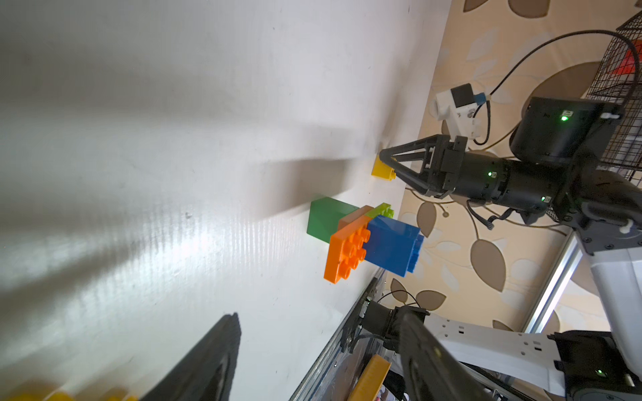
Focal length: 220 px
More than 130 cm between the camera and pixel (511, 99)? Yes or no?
no

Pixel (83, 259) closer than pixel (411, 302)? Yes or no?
yes

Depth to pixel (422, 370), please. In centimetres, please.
Roughly 7.5 cm from the viewpoint.

